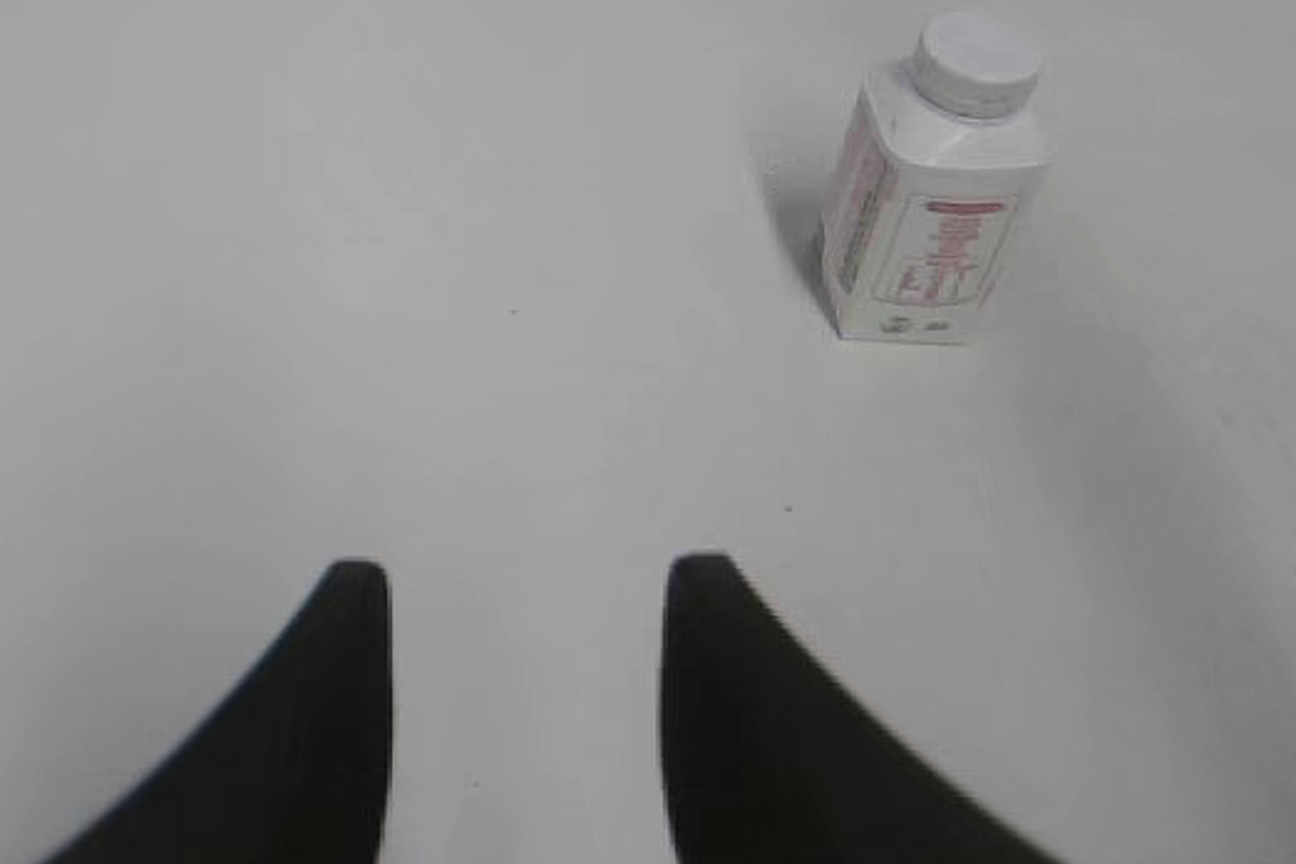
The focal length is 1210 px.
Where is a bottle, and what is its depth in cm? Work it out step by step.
Pixel: (944, 155)
Edge pixels: (887, 340), (987, 20)
Apparent span = sqrt((987 - 887)^2 + (340 - 20)^2) = 335 px
True span: about 10.7 cm
Distance from the camera = focal length * true span / apparent span = 1210 * 10.7 / 335 = 38.6 cm
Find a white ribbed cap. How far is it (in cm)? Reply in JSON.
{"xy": [974, 68], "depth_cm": 35.8}
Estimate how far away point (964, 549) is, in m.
0.359
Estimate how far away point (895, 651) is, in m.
0.336
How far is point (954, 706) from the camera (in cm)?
32.6
